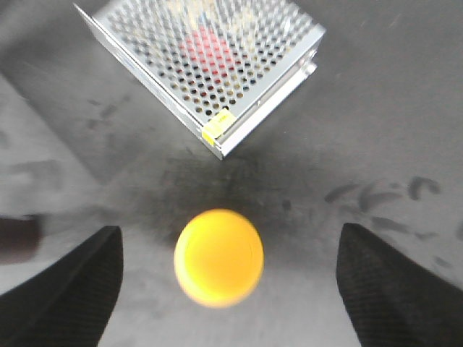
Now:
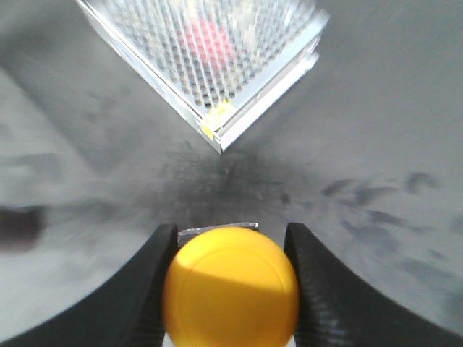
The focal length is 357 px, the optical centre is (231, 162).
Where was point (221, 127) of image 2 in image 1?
[221, 135]
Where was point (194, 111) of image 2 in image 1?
[194, 118]
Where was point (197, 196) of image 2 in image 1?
[198, 203]
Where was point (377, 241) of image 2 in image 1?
hidden
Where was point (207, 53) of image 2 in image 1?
[207, 59]
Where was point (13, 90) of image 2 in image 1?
[13, 97]
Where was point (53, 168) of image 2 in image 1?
[54, 176]
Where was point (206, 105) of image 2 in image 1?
[207, 112]
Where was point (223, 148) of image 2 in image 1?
[223, 154]
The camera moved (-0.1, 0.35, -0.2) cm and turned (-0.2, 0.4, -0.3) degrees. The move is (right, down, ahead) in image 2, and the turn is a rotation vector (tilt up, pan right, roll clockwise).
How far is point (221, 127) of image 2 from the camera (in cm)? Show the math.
Match in image 1: (221, 135)
Lens distortion: small
With the camera's turn undone = (221, 135) rotated by (0.2, -0.4, 0.3) degrees = (219, 134)
Disparity in y = 134 - 127 = 7 px, too small to triangulate
Estimated depth ≈ 23.0 cm
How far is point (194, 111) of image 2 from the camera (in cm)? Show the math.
Match in image 1: (194, 118)
Lens distortion: small
With the camera's turn undone = (194, 118) rotated by (0.2, -0.4, 0.3) degrees = (192, 117)
Disparity in y = 117 - 111 = 6 px, too small to triangulate
Estimated depth ≈ 23.3 cm
